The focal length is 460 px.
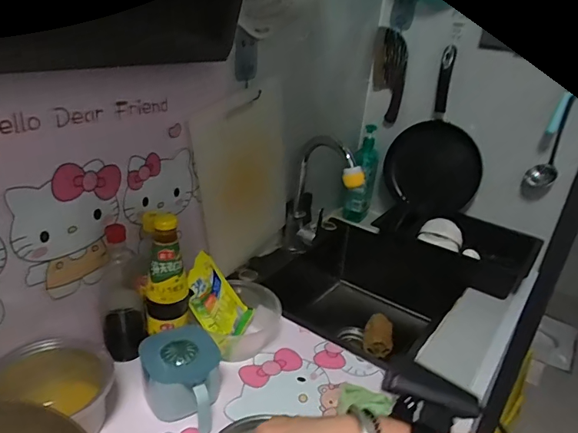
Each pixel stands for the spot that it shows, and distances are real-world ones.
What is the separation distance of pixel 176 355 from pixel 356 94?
0.88 m

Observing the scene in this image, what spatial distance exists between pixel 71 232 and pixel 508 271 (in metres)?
0.94

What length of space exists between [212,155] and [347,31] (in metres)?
0.60

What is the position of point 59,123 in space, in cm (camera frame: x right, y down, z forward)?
(-30.6, -12.3, 61.6)

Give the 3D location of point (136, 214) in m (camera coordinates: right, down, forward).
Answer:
(-0.255, -0.003, 0.773)

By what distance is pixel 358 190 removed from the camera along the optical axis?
4.162 feet

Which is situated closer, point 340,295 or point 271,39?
point 271,39

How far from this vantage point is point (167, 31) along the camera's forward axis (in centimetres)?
69.2

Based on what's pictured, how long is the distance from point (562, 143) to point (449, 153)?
0.25 metres

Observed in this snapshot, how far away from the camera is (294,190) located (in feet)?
3.58

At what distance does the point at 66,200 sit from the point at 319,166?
30.81 inches

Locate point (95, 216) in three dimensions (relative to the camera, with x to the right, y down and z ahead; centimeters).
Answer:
(-29.7, 0.1, 71.1)

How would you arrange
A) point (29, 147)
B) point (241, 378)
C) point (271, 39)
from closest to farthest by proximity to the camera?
point (29, 147)
point (241, 378)
point (271, 39)

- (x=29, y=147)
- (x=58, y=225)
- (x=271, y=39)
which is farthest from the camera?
(x=271, y=39)

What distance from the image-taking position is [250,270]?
104.8 centimetres

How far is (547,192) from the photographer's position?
111.4 centimetres

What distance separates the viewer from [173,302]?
2.386 ft

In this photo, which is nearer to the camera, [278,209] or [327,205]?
[278,209]

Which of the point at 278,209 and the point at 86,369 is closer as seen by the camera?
the point at 86,369

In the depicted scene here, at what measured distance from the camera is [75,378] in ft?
2.16

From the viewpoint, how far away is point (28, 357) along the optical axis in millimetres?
651

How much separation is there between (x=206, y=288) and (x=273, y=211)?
1.065 ft

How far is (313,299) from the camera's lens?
1346 mm
